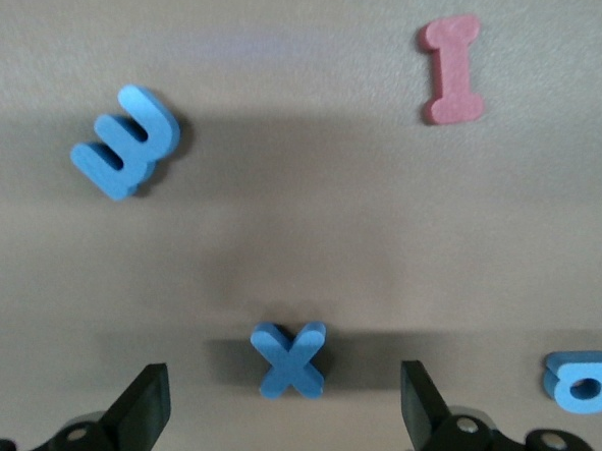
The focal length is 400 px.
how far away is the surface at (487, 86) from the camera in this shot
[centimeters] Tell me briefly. In this image, the depth of the surface at (487, 86) is roughly 12.9 centimeters.
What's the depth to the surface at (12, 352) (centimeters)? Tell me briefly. From where the picture was taken, the surface at (12, 352) is about 17.3 centimeters away.
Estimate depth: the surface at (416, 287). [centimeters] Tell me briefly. The range from the camera to the surface at (416, 287) is 15.1 centimeters.
